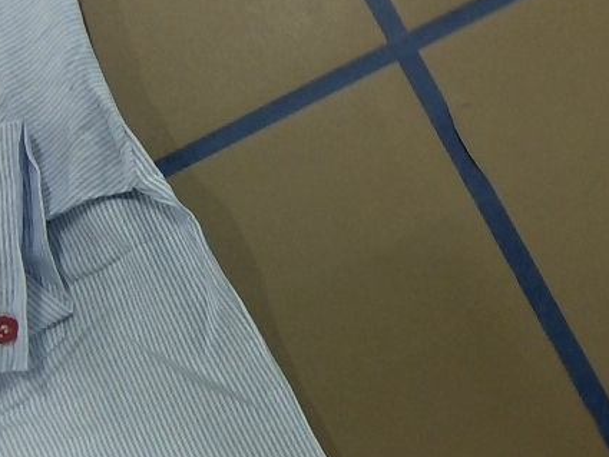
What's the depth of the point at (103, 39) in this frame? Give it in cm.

32.2

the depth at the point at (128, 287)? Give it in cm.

29.5

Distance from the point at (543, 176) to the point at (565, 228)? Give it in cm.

2.4

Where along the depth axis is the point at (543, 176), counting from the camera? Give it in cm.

28.9

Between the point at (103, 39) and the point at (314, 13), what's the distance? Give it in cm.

10.3

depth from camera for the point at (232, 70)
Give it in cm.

31.2

